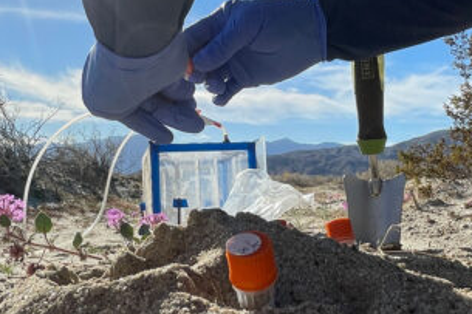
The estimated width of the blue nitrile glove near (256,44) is 11.2 centimetres.
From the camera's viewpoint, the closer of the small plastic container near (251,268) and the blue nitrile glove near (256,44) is the small plastic container.
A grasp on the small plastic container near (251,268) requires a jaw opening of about 3.6 centimetres.
